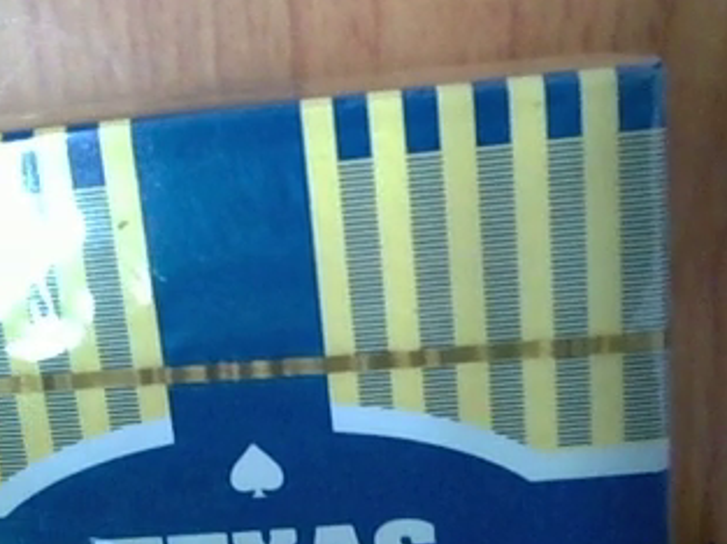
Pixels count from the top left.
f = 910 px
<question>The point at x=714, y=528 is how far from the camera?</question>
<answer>That's 9.9 cm.</answer>
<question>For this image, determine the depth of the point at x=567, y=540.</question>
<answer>Looks like 7.7 cm.</answer>
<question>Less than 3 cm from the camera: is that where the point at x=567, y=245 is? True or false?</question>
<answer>false</answer>
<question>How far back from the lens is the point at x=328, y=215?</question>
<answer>6.9 cm.</answer>
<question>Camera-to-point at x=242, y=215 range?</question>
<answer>Approximately 6.9 cm.</answer>
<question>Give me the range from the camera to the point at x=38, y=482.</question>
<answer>Somewhere near 7.4 cm.</answer>
